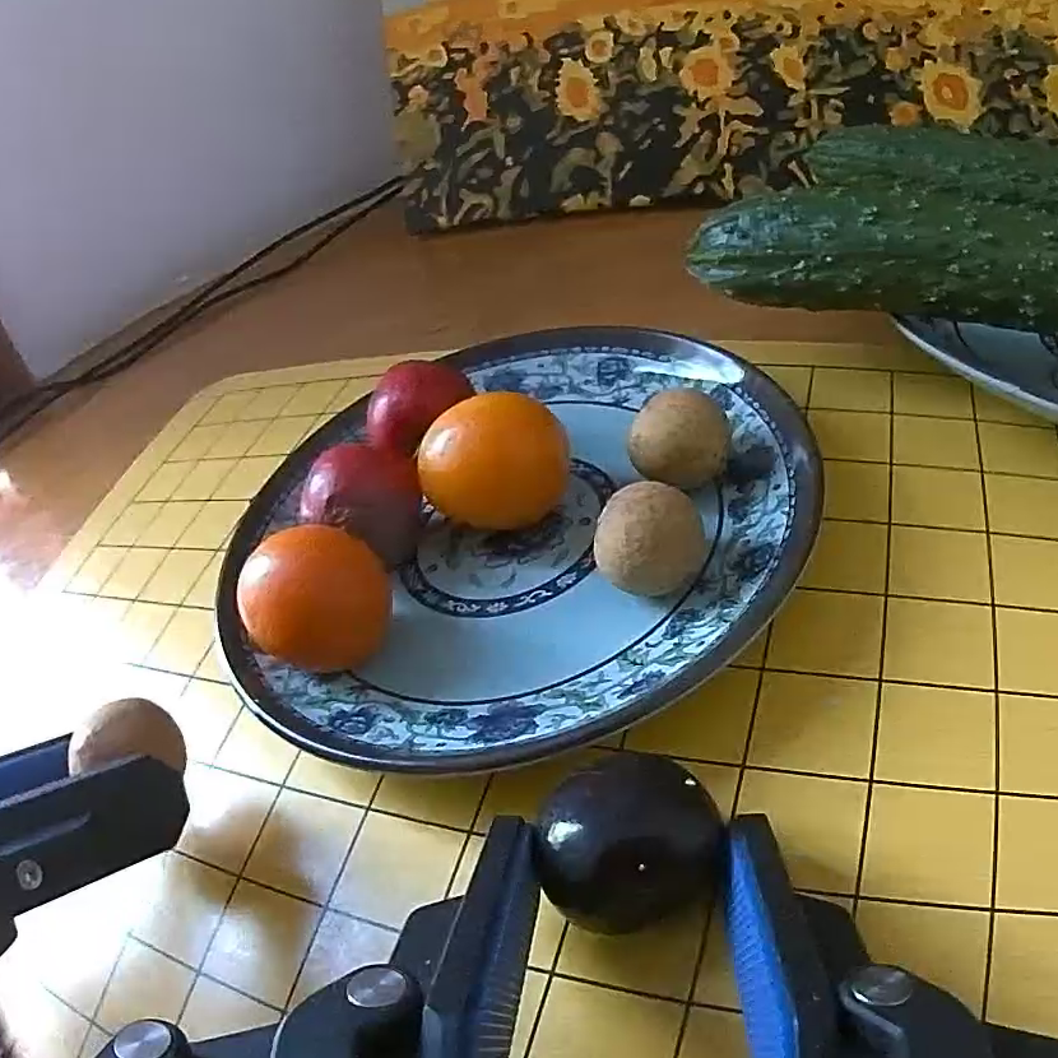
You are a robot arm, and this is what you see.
Operator: will need to grip the orange located at (493,456), how wide is it
Robot: about 3.5 cm
Operator: Along the viewing direction, how far away is the orange located at (493,456)?
Robot: about 16.7 cm
